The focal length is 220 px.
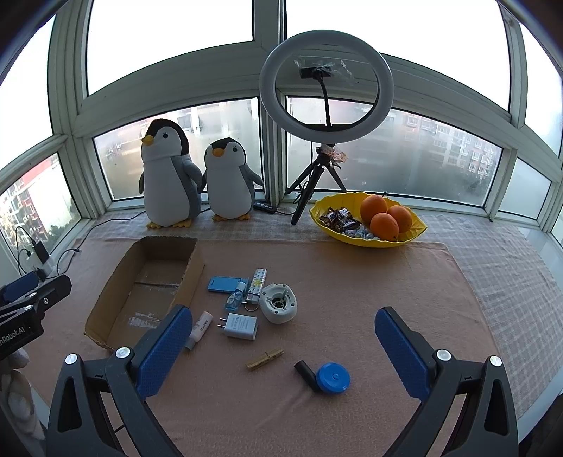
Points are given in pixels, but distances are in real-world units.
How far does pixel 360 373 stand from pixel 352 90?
57.0 cm

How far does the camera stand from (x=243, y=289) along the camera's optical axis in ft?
1.240

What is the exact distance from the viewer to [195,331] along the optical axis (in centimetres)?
30.6

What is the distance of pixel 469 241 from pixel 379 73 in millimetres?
555

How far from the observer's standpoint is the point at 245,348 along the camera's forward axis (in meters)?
0.306

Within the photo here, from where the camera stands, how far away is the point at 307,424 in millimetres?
212

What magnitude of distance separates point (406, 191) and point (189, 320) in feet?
2.428

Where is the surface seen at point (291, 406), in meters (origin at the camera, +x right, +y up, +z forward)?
(0.012, -0.221, 0.234)

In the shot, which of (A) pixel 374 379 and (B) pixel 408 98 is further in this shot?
(B) pixel 408 98

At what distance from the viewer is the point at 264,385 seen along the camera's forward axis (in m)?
0.261

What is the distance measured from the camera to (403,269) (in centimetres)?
42.3

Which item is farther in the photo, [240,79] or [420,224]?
[420,224]

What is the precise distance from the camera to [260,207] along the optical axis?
606mm

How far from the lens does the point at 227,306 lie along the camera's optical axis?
35.4cm

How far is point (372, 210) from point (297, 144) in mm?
267

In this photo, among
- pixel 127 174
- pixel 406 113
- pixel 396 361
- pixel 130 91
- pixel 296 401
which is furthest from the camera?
pixel 127 174

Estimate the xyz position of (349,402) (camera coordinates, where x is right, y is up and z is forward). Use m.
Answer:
(0.094, -0.220, 0.233)

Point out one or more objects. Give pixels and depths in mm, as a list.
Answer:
- cardboard box (116, 299): 332 mm
- white charger (241, 326): 313 mm
